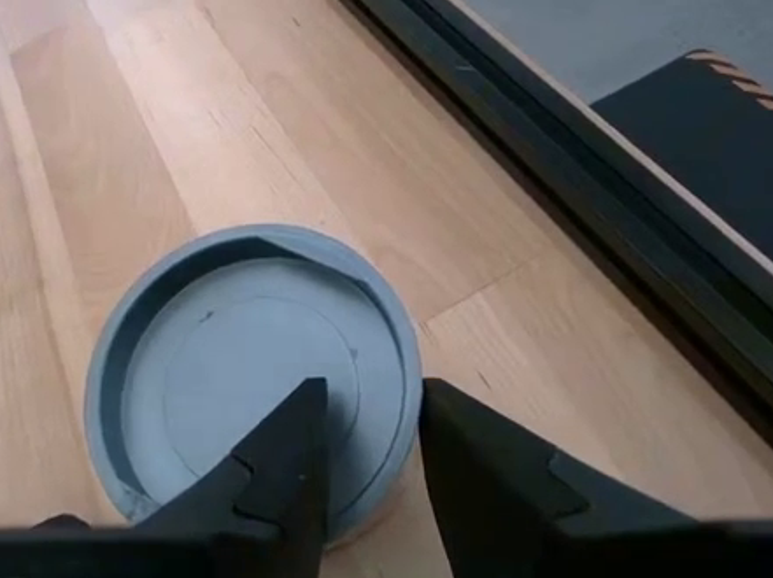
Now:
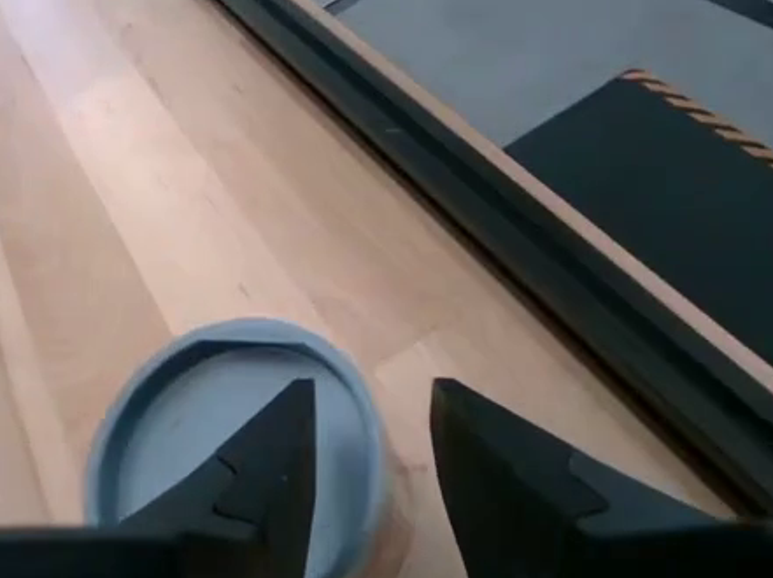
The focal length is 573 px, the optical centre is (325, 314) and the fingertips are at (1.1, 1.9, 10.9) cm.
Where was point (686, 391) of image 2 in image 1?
out of view
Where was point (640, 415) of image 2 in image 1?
[717, 384]
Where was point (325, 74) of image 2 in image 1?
[392, 6]
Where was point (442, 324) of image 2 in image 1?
[505, 277]
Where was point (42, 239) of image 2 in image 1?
[86, 166]
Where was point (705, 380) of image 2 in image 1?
out of view
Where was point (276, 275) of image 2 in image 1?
[327, 215]
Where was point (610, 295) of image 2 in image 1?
[694, 248]
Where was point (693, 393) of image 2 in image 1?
out of view
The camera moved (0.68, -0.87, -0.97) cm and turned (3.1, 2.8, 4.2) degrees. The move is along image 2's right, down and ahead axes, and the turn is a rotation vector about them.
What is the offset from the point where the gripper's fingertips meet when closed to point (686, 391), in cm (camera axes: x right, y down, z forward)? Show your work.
Same point in image 1: out of view, so can't triangulate
Estimated depth ≈ 14.1 cm
Right of the camera = (x - centre x) × depth / focal length = (686 - 325) × 14.1 / 573 = 8.9 cm
Down from the camera = (y - centre y) × depth / focal length = (391 - 314) × 14.1 / 573 = 1.9 cm
Offset = (right, down, depth) - fingertips = (8.9, 1.9, 14.1) - (1.1, 1.9, 10.9) = (7.8, 0.0, 3.2) cm
If I closed now, would that point be between the fingertips? no
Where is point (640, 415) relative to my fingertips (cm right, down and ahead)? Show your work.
Same point in image 1: (717, 384)
Lens distortion: small
With the camera's turn undone = (717, 384) rotated by (-3.1, -2.8, -4.2) degrees = (685, 386)
Disparity in x = 685 - 640 = 45 px
Pixels from centre = 685 - 325 = 360 px
Depth = (focal length × move right - pixels from centre × move ahead) / disparity = (573 × 0.68 - 360 × (-0.97)) / 45 = (389.64 - (-349.2)) / 45 = 738.84 / 45 = 16.4 cm
Right of the camera = (x - centre x) × depth / focal length = (640 - 325) × 16.4 / 573 = 9.0 cm
Down from the camera = (y - centre y) × depth / focal length = (415 - 314) × 16.4 / 573 = 2.9 cm
Offset = (right, down, depth) - fingertips = (9.0, 2.9, 16.4) - (1.1, 1.9, 10.9) = (7.9, 1.0, 5.5) cm
If I closed now, would that point be between the fingertips? no
